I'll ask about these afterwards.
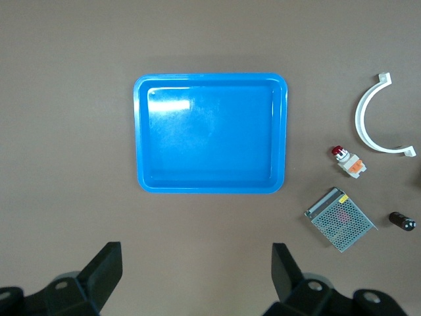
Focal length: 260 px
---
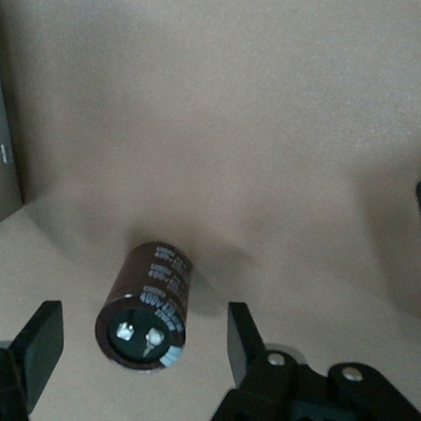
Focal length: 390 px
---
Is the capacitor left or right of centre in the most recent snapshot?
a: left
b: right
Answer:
a: left
